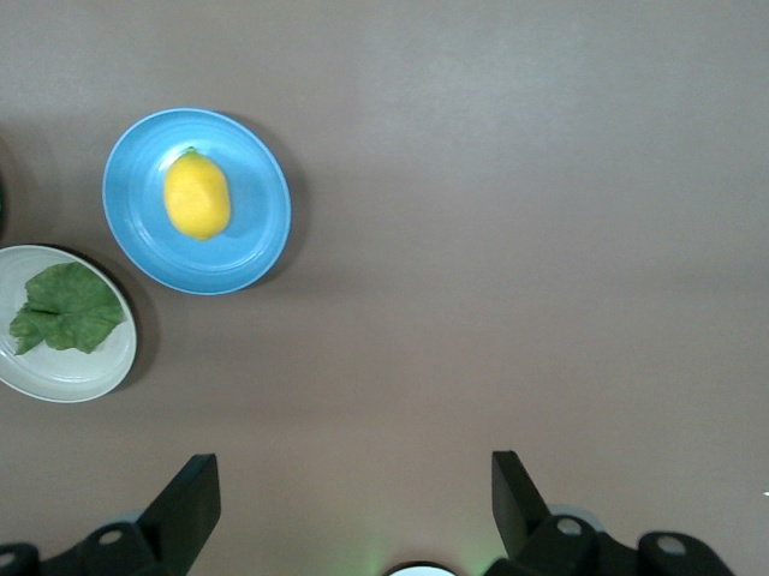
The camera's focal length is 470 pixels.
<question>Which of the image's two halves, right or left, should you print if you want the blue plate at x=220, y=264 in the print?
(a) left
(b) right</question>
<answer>a</answer>
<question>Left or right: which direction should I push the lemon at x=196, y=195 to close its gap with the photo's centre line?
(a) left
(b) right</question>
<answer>b</answer>
